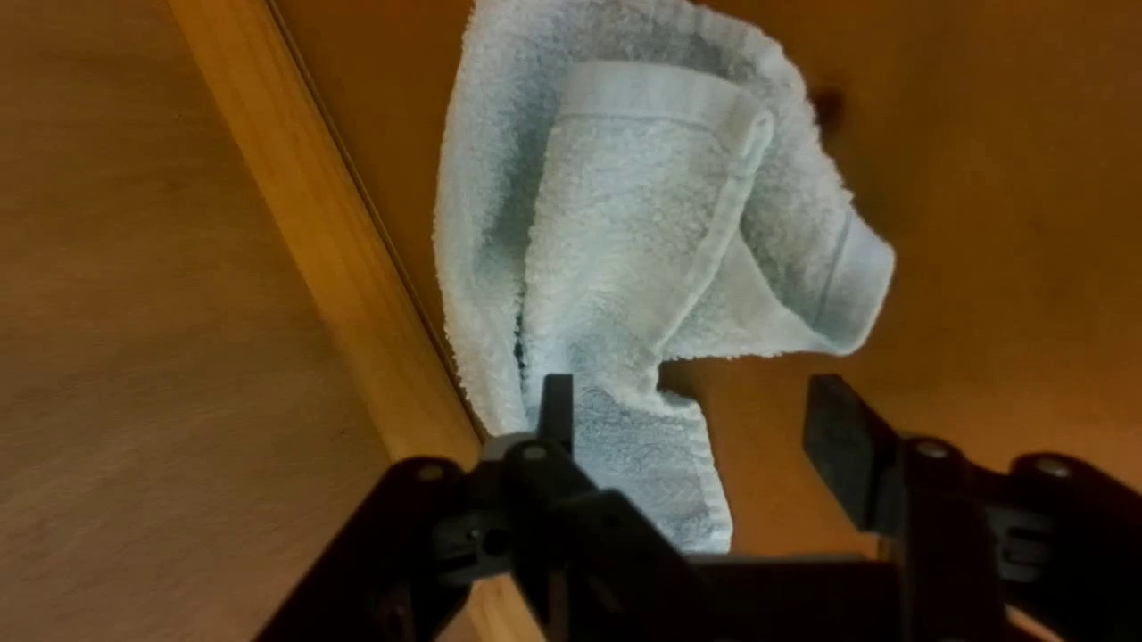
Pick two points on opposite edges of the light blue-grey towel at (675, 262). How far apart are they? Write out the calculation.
Actual size ≈ 12.5 cm
Edge pixels: (445, 124), (828, 354)
Size in the image = √((828 − 445)² + (354 − 124)²) = 447 px
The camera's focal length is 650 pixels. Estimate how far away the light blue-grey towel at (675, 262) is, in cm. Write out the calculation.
Depth = focal length × actual size ÷ size in the image = 650 × 12.5 ÷ 447 = 18.2 cm
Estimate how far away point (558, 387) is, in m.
0.15
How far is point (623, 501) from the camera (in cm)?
10.0
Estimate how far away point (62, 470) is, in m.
0.21
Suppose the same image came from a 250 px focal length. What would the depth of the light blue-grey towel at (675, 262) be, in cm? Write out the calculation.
Depth = focal length × actual size ÷ size in the image = 250 × 12.5 ÷ 447 = 7.0 cm
